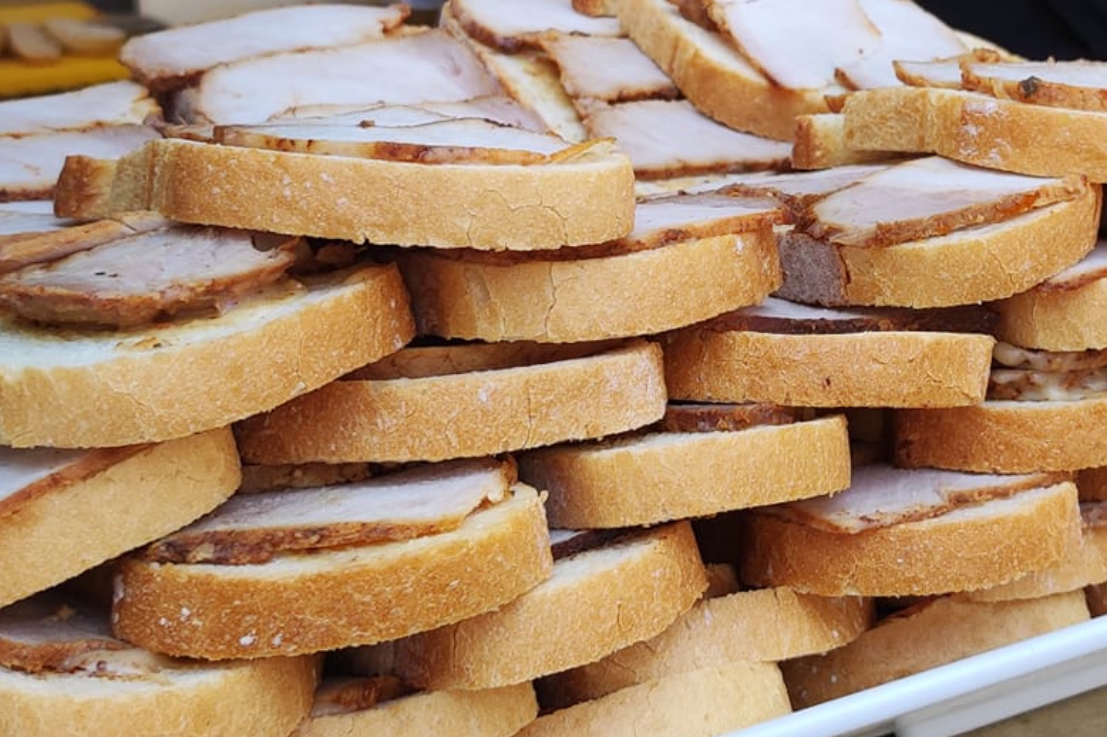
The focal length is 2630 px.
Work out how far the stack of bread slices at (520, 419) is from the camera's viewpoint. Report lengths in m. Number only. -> 0.626
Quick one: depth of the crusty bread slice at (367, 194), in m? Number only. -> 0.611
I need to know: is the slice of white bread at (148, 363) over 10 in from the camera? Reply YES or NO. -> YES.
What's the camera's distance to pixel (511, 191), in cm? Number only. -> 61.4
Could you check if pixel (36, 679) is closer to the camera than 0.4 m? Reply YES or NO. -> NO.
